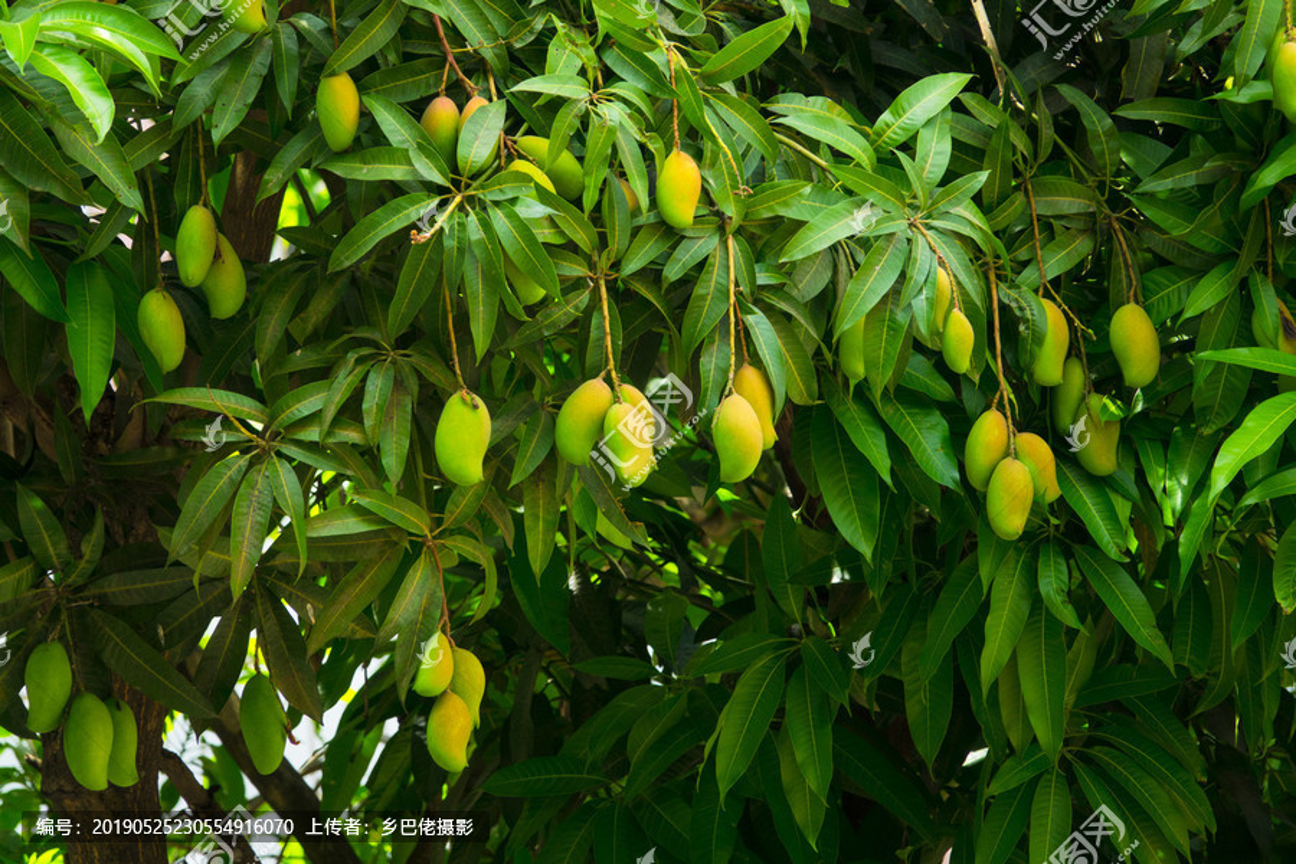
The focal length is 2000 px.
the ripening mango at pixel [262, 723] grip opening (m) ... 0.05
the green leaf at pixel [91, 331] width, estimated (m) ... 0.05
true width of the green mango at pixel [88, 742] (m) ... 0.05
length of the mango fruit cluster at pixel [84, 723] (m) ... 0.17
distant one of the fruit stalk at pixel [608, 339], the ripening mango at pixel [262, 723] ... ripening mango
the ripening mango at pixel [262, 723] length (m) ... 0.11
